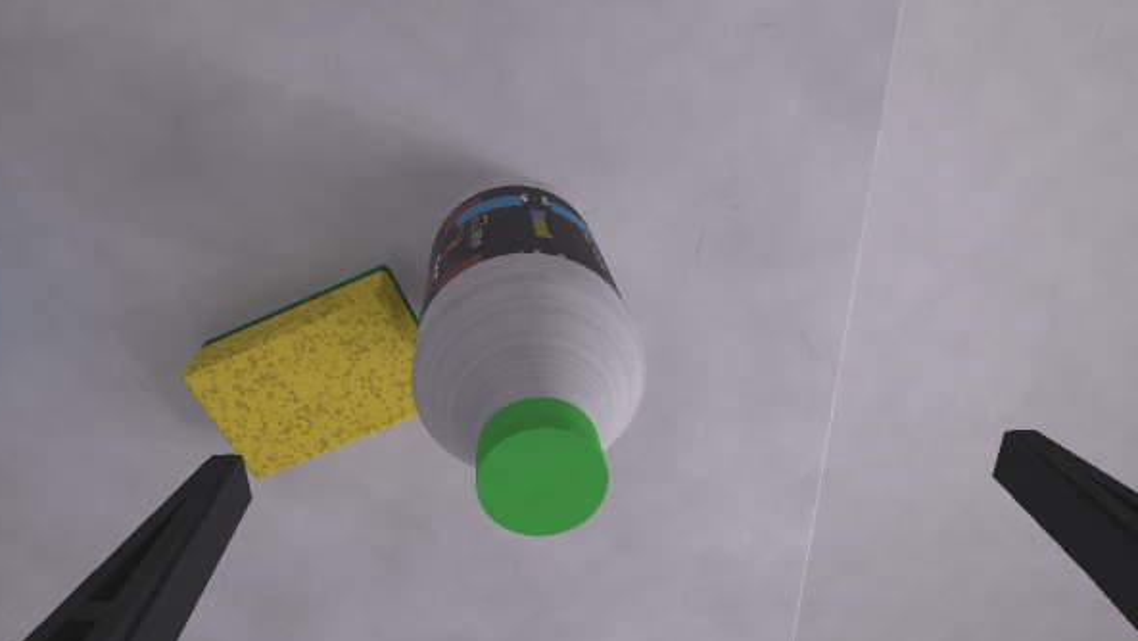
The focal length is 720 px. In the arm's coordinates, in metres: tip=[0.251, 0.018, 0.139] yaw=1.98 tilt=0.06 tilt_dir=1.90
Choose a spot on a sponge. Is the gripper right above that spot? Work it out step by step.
Sponge: pixel (311, 373)
Where the gripper would land: (521, 132)
Gap right in the image ≈ -0.088 m
Gap up in the image ≈ -0.085 m
Image right, in the arm's axes = (cos(yaw), sin(yaw)) = (cos(1.98), sin(1.98)) = (-0.398, 0.917)
Image up, in the arm's axes = (-sin(yaw), cos(yaw)) = (-0.917, -0.398)
Move = gap right × image right + gap up × image up = -0.088 × (-0.398, 0.917) + (-0.085) × (-0.917, -0.398) = (0.113, -0.047) m
Target = tip + move = (0.251, 0.018) + (0.113, -0.047) = (0.364, -0.029) m
Distance to move = √(0.113² + (-0.047)²) = 0.122 m
Lined up (within 0.02 m)? 0.122 ≥ 0.02, so no
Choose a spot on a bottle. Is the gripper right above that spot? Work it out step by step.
Bottle: pixel (524, 354)
Where the gripper would land: (521, 132)
Gap right in the image ≈ -0.008 m
Gap up in the image ≈ -0.030 m
Image right, in the arm's axes = (cos(yaw), sin(yaw)) = (cos(1.98), sin(1.98)) = (-0.398, 0.917)
Image up, in the arm's axes = (-sin(yaw), cos(yaw)) = (-0.917, -0.398)
Move = gap right × image right + gap up × image up = -0.008 × (-0.398, 0.917) + (-0.030) × (-0.917, -0.398) = (0.031, 0.005) m
Target = tip + move = (0.251, 0.018) + (0.031, 0.005) = (0.282, 0.023) m
Distance to move = √(0.031² + 0.005²) = 0.031 m
Lined up (within 0.02 m)? 0.031 ≥ 0.02, so no
